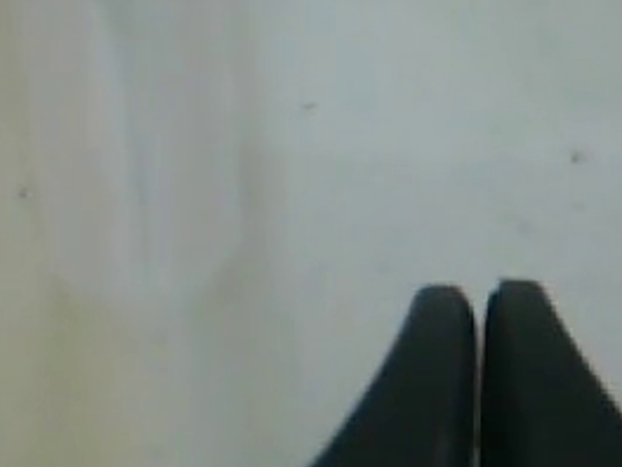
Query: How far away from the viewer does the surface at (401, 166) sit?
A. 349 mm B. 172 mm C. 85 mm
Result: B.
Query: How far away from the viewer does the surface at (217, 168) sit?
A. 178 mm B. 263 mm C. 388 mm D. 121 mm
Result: A.
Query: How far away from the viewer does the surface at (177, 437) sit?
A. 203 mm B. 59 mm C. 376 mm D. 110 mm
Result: A.
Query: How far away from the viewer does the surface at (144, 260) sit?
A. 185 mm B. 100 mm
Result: A.
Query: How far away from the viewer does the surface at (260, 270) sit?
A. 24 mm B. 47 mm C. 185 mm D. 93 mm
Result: C.
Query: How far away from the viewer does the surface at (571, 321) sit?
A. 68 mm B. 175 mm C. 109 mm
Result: B.
